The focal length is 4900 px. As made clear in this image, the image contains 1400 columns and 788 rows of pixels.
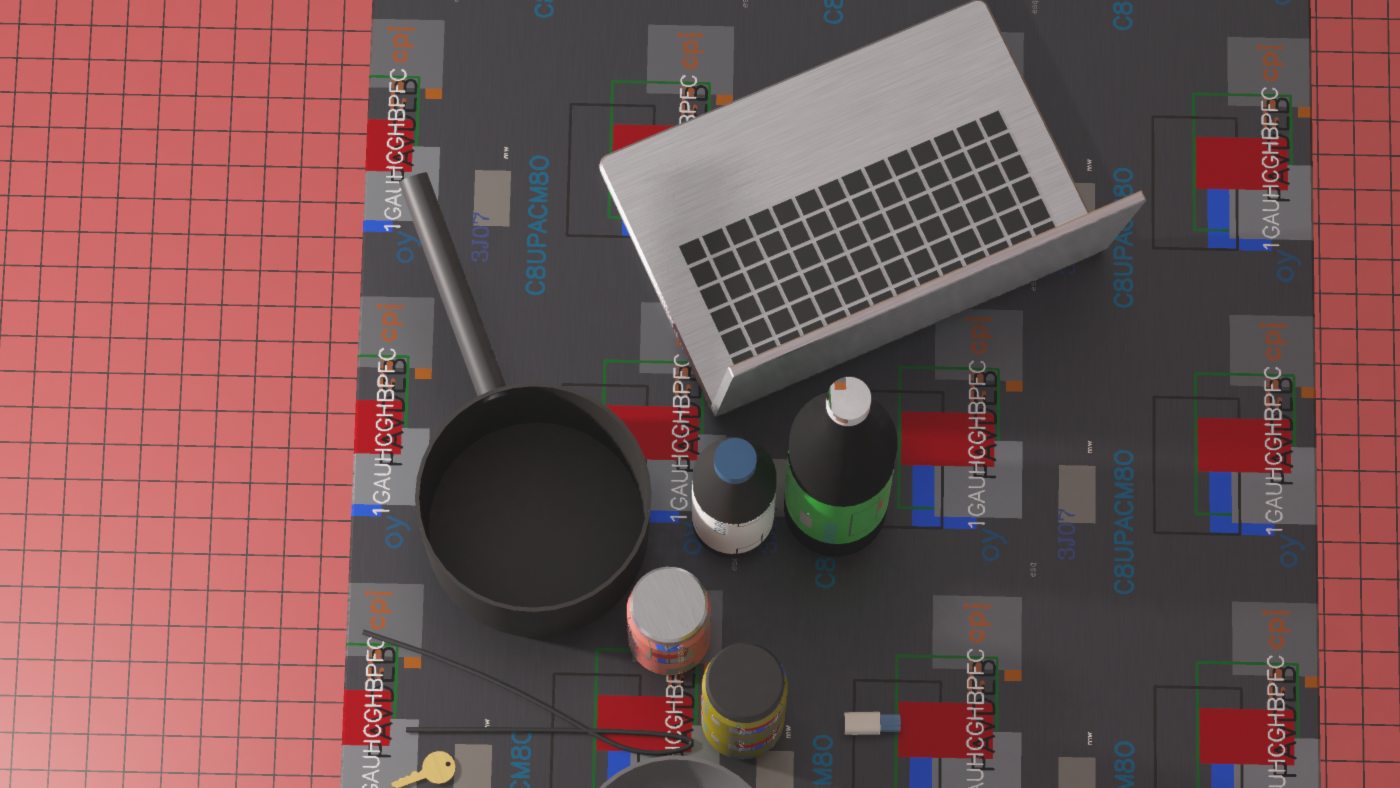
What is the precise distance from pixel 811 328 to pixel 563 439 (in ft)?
0.662

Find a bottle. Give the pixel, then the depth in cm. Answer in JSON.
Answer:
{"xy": [839, 470], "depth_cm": 340.5}

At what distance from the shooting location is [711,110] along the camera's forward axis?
3686 millimetres

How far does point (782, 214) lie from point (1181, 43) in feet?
1.097

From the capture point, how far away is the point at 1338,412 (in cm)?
454.5

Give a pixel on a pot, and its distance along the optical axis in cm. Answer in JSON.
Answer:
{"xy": [524, 480], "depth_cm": 361.5}

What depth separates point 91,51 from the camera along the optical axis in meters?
4.634

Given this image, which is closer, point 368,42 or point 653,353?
point 653,353

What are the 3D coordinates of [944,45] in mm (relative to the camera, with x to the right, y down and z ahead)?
(185, -263, 3699)

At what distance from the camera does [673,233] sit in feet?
12.003

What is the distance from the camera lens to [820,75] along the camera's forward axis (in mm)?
3692

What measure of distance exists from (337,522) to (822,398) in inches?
46.02

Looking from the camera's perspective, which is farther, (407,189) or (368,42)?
(368,42)

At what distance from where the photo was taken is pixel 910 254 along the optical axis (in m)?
3.654

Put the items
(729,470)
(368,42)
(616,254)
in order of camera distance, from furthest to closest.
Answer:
(368,42)
(616,254)
(729,470)

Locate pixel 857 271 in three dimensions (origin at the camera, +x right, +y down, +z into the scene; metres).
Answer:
(0.117, -0.091, 3.651)

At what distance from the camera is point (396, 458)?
3624mm

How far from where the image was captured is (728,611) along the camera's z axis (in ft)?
11.791

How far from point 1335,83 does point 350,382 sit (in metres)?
0.970
